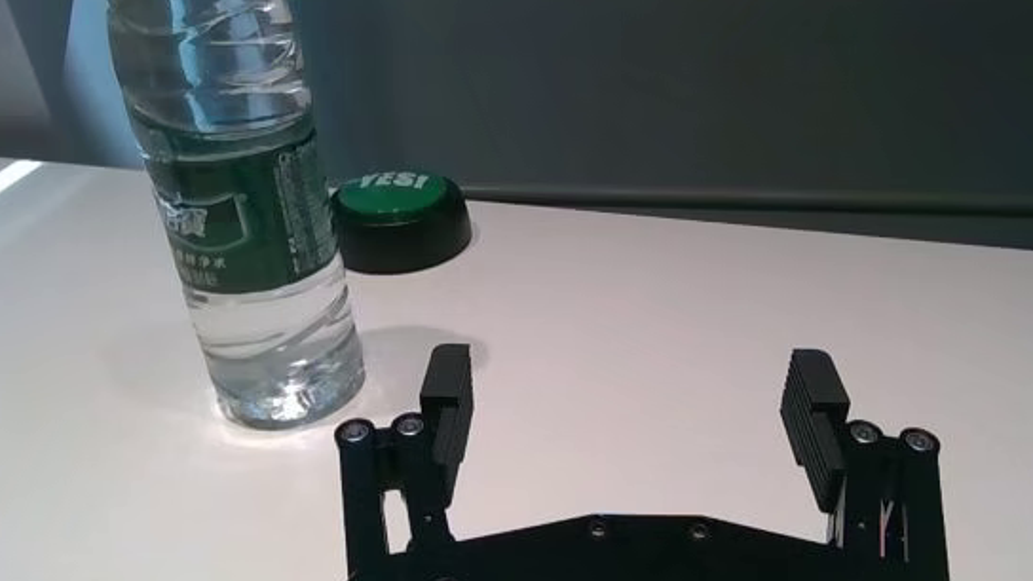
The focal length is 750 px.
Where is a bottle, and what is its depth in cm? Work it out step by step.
Position in the image: (206, 57)
Opposite edges: (145, 162), (312, 118)
Size in the image = √((312 − 145)² + (162 − 118)²) = 173 px
Physical size ≈ 5.7 cm
Depth = focal length × physical size ÷ size in the image = 750 × 5.7 ÷ 173 = 24.7 cm
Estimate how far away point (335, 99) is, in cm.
102.6
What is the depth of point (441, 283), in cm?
41.6
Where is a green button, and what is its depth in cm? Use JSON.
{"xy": [392, 196], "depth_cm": 42.9}
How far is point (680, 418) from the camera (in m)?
0.319
